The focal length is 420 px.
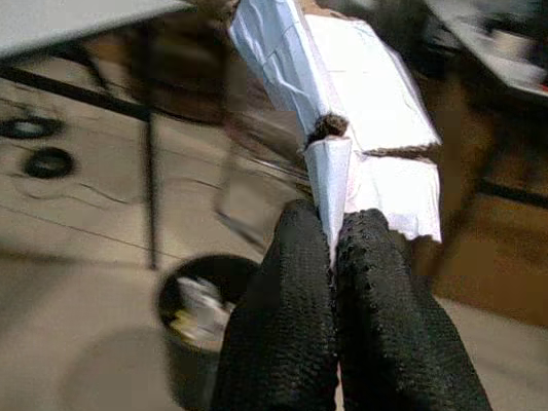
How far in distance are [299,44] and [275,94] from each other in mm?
15

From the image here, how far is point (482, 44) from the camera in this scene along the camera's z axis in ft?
3.383

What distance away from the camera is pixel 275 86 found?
0.384 feet

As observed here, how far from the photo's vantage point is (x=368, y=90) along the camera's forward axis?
0.138m

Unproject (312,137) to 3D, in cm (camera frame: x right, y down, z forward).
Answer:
(0.9, -1.7, 10.1)

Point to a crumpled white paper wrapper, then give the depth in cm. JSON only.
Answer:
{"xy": [337, 116], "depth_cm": 9.9}

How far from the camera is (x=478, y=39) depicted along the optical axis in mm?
1080

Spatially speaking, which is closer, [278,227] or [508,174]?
[278,227]

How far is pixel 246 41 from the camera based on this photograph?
12.8 centimetres

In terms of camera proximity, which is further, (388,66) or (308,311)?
(388,66)

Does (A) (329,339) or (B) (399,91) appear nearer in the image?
(A) (329,339)

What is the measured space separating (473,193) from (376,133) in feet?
2.728

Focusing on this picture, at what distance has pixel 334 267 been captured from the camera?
0.081m

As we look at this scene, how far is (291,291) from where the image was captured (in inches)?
2.55

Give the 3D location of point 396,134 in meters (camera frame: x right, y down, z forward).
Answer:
(0.039, -0.023, 0.130)

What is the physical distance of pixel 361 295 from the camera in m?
0.067

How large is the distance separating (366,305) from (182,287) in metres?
0.841
